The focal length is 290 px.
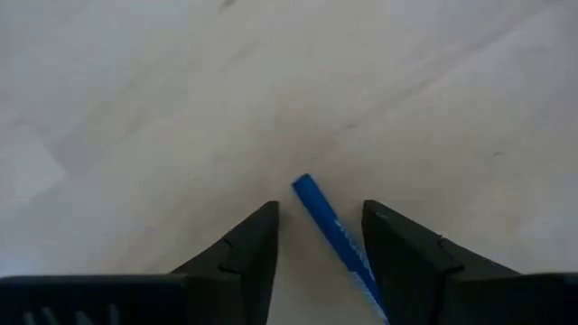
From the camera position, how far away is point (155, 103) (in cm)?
11.6

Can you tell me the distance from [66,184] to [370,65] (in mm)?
132

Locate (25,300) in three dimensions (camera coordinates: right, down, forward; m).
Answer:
(-0.032, 0.016, 0.035)

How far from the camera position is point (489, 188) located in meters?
0.12

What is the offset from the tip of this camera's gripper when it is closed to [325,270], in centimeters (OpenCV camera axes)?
(0.4, 2.5, 1.1)

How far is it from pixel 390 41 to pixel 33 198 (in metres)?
0.16

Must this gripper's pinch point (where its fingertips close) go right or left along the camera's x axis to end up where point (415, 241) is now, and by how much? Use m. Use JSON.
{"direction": "right", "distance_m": 0.021}

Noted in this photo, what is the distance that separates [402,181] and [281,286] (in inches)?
2.60

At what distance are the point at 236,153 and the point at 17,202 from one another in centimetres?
9.0

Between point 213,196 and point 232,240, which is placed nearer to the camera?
point 232,240

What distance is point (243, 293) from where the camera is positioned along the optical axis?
5.6 cm

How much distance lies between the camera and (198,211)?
0.12 m

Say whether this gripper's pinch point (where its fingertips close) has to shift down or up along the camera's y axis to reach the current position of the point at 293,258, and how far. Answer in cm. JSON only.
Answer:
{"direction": "down", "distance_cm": 1.9}

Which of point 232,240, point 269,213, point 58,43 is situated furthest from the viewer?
point 58,43

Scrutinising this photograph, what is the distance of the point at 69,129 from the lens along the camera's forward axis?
116 millimetres

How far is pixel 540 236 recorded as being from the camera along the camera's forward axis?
12.2 cm

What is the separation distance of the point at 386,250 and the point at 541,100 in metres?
0.10

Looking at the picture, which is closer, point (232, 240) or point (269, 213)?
point (232, 240)

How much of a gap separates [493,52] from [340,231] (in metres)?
0.10

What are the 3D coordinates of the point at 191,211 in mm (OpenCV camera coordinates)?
(-41, 19, 119)

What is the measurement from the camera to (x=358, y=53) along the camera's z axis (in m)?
0.12

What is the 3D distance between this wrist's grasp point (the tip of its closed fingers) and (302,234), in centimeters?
1.5

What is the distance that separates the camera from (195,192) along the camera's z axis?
118 millimetres

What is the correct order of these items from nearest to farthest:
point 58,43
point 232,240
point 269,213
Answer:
point 232,240 < point 269,213 < point 58,43

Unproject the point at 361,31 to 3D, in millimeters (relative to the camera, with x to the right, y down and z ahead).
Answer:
(28, -54, 116)

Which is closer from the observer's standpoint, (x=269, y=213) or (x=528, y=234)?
(x=269, y=213)

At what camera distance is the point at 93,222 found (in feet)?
0.39
